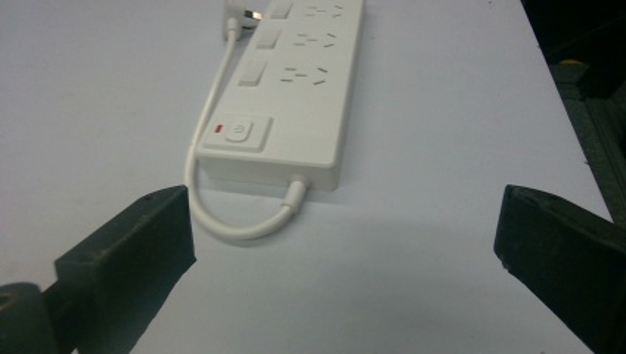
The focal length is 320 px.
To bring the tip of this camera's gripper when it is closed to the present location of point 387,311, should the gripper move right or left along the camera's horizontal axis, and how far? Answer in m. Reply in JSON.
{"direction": "right", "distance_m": 0.027}

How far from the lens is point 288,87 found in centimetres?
22.0

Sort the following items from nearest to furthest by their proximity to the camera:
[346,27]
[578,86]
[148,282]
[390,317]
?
[148,282] < [390,317] < [346,27] < [578,86]

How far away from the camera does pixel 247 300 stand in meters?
0.162

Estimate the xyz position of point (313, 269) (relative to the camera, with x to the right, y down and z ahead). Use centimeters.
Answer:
(0.1, 4.9, 16.9)

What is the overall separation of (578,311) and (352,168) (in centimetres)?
14.4

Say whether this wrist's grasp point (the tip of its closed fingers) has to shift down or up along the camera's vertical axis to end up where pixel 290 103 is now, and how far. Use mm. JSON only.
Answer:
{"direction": "up", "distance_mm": 54}

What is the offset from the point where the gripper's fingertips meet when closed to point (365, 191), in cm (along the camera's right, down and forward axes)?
(2.3, 0.2, 8.3)

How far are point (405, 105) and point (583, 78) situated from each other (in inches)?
51.55

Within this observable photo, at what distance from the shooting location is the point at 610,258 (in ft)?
0.204

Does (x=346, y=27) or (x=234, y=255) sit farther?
(x=346, y=27)

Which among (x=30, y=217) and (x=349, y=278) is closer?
(x=349, y=278)

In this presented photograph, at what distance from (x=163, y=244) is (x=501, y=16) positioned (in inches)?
13.62

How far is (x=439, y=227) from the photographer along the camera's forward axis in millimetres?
178

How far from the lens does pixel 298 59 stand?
237 millimetres

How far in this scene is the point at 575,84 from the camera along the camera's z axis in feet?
3.837

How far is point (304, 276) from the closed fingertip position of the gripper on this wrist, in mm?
72

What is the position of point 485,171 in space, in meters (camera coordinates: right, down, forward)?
(0.106, -0.003, 0.197)

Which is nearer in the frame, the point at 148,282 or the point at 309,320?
the point at 148,282

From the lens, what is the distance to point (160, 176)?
8.43 inches

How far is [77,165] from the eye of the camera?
22.6 centimetres

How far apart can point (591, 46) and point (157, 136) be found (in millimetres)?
1420

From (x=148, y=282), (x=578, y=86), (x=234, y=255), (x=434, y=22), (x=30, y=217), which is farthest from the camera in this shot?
(x=578, y=86)

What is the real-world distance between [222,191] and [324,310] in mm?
97

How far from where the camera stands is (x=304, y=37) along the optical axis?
0.254 m

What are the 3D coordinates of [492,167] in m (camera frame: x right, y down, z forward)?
(0.112, -0.006, 0.199)

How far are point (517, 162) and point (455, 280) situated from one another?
0.092m
